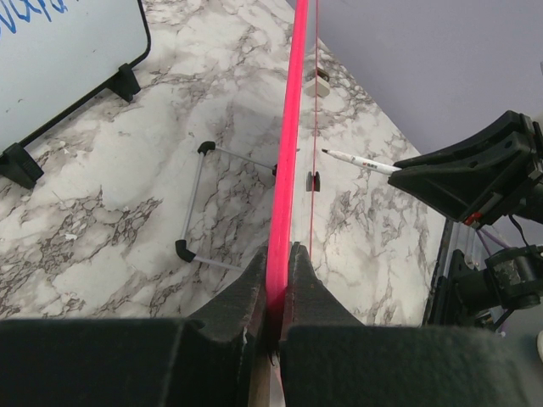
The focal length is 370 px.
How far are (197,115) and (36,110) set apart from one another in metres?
0.183

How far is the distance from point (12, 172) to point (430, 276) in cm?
57.6

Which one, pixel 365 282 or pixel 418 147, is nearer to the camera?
pixel 365 282

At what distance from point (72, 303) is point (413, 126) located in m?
0.740

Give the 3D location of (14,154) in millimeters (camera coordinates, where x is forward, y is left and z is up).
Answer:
(305, 204, 39)

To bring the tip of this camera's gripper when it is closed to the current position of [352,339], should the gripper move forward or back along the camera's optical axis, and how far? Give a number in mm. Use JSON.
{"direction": "back", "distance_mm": 117}

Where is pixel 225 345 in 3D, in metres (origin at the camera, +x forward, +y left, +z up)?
(0.042, 0.005, -0.016)

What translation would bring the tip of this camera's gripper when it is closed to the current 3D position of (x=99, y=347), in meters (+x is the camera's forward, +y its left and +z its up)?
(-0.116, 0.019, 0.008)

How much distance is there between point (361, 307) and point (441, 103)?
0.504 metres

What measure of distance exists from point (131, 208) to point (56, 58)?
5.63 inches

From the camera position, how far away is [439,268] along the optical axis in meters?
0.619

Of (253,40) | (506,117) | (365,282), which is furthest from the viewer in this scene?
(253,40)

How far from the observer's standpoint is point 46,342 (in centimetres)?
3.4

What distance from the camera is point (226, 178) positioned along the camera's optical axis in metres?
0.450

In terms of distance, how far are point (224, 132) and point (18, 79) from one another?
0.229m

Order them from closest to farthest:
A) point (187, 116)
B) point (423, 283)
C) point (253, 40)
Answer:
point (187, 116) → point (423, 283) → point (253, 40)

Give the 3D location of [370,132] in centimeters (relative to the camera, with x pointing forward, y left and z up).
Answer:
(70.5, -19.3, 13.8)

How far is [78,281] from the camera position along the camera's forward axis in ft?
1.022

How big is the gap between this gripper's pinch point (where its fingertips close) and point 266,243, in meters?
0.287

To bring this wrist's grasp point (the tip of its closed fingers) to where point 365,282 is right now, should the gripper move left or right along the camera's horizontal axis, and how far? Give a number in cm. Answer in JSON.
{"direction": "right", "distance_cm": 12.7}

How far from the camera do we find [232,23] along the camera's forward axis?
1.996 ft

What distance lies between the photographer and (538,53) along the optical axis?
2.037 feet

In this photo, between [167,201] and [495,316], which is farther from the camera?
[495,316]

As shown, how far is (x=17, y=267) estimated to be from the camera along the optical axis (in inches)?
11.54

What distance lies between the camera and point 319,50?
2.425ft

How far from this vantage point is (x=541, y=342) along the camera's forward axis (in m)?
0.659
